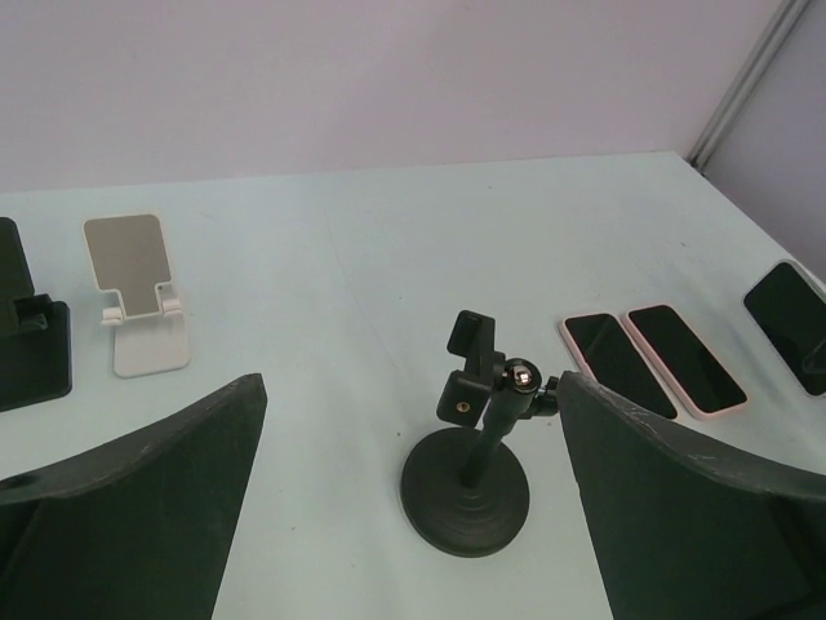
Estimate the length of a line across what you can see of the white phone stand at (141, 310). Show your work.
Real span ≈ 14.6 cm
Edge pixels: (123, 216), (154, 373)
Apparent span = √((154 - 123)² + (373 - 216)²) = 160 px
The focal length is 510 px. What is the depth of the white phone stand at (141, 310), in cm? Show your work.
Distance = focal length · real span / apparent span = 510 · 14.6 / 160 = 46.5 cm
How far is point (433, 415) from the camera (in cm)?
48.5
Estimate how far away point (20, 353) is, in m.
0.456
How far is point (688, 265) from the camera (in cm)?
69.9
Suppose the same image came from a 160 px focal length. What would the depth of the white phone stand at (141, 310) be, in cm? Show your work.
Distance = focal length · real span / apparent span = 160 · 14.6 / 160 = 14.6 cm
